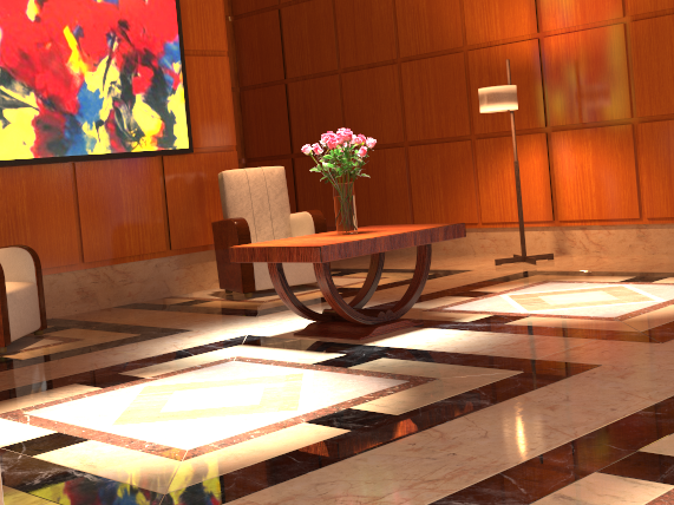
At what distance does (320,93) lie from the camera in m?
10.7

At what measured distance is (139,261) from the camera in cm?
814

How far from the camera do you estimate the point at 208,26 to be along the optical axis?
337 inches

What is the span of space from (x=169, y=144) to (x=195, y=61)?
2.53ft

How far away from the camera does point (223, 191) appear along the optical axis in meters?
8.16

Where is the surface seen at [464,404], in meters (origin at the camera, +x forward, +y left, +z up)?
(3.94, -0.47, -0.56)

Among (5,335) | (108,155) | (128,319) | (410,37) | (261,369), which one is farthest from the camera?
(410,37)

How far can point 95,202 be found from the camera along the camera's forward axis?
7805 mm

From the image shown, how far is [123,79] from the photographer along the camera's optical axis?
7.90 m

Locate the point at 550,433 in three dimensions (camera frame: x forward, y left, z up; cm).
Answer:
(345, -69, -58)

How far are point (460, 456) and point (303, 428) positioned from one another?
0.70m

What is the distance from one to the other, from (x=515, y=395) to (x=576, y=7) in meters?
5.35

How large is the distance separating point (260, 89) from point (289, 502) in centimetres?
881

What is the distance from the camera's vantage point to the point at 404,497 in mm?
2928

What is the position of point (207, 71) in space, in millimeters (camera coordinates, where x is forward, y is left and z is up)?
(8554, 1074, 1498)

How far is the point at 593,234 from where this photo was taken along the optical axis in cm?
876

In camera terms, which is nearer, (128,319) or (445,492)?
(445,492)

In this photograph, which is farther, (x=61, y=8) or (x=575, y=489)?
(x=61, y=8)

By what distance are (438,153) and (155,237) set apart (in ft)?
9.66

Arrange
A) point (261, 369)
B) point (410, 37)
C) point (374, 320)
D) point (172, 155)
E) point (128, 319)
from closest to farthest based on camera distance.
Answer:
1. point (261, 369)
2. point (374, 320)
3. point (128, 319)
4. point (172, 155)
5. point (410, 37)

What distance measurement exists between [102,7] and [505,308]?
12.6ft

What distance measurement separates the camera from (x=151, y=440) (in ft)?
12.4

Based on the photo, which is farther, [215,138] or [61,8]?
[215,138]
